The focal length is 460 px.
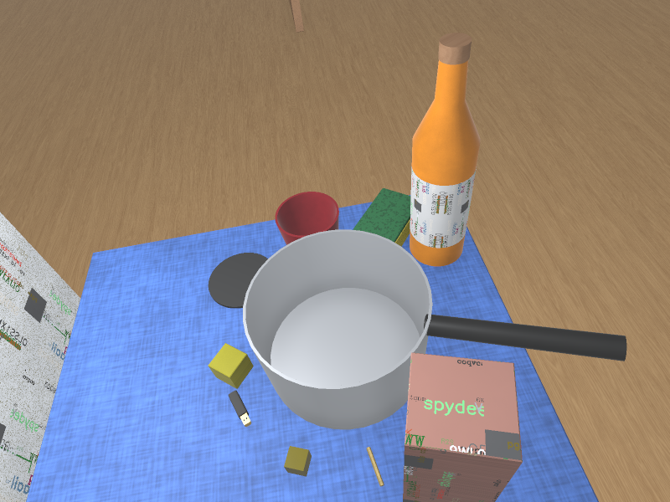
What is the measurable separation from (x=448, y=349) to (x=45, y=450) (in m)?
0.486

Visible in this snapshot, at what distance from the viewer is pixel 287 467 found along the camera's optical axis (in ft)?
1.528

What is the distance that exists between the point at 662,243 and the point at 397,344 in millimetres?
1337

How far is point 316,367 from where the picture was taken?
553 mm

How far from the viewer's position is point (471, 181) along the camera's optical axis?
538 mm

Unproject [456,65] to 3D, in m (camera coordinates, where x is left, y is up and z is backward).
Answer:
(-0.117, 0.179, -0.439)

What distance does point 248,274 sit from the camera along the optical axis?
0.660 m

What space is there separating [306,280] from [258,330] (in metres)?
0.100

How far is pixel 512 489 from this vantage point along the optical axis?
1.476 ft

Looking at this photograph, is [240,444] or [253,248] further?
[253,248]

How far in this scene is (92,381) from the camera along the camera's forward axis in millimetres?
578

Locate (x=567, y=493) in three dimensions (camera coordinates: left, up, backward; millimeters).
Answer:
(-226, -236, -443)

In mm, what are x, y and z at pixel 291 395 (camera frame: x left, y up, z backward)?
(45, -148, -465)

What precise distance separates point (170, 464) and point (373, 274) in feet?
1.054

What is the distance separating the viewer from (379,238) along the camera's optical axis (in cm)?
53.1

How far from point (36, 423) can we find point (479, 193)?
4.922 feet

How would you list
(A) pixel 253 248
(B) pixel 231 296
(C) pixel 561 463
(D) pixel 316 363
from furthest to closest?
(A) pixel 253 248, (B) pixel 231 296, (D) pixel 316 363, (C) pixel 561 463

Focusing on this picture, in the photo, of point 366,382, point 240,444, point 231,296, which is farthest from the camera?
point 231,296

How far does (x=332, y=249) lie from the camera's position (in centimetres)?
56.7

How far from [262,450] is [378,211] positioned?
1.161 ft

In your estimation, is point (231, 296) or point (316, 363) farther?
point (231, 296)

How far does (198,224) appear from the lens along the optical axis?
1754 mm

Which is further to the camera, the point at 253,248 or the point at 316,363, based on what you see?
the point at 253,248
